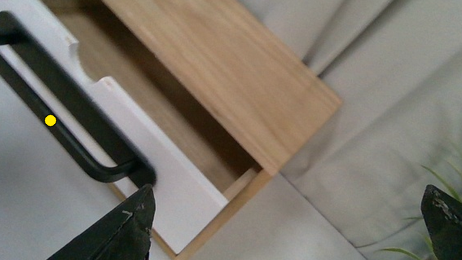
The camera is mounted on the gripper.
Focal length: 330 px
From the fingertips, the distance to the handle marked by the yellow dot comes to 21.5 centimeters.
